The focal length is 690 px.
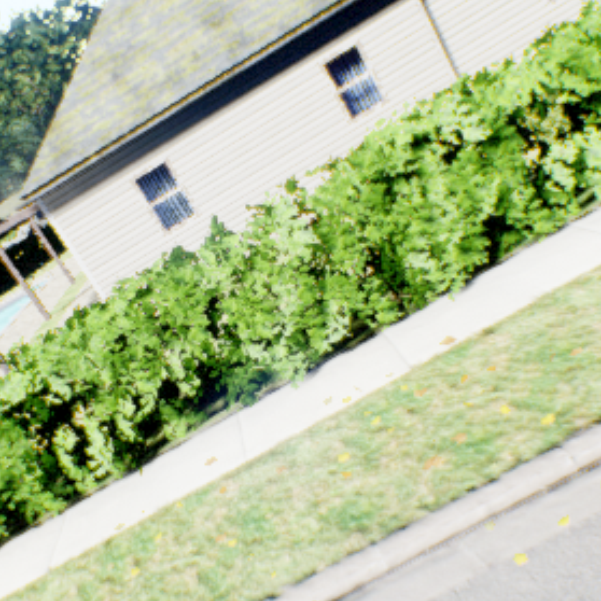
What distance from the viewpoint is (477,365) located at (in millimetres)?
5934

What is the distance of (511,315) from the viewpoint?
6.40 metres

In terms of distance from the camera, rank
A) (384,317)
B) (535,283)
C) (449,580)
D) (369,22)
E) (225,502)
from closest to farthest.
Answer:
(449,580) < (225,502) < (535,283) < (384,317) < (369,22)

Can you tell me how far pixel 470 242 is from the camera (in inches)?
286

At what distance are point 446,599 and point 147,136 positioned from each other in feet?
43.9

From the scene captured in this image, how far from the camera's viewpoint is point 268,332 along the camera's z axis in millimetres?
7228

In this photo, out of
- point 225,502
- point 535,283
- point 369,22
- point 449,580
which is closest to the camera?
point 449,580

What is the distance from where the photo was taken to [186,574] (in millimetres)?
5297

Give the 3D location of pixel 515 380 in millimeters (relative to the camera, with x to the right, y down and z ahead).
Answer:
(1610, 610, 5465)

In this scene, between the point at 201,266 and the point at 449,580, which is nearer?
the point at 449,580

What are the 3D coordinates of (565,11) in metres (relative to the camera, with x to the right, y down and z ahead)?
(5.81, -6.45, 16.20)

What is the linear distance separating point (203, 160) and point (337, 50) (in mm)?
3846

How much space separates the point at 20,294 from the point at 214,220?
30.1m

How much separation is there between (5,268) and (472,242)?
46.0m

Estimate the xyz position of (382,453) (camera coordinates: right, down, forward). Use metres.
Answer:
(0.61, 1.19, 5.46)

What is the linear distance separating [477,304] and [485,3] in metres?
11.4

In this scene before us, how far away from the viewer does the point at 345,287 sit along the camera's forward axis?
289 inches

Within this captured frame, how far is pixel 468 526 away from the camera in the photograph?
4459 mm

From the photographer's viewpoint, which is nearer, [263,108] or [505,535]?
[505,535]

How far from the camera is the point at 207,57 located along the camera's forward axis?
15520mm

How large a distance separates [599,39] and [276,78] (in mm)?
9575

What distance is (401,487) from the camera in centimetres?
497

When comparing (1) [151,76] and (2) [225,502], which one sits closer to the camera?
(2) [225,502]
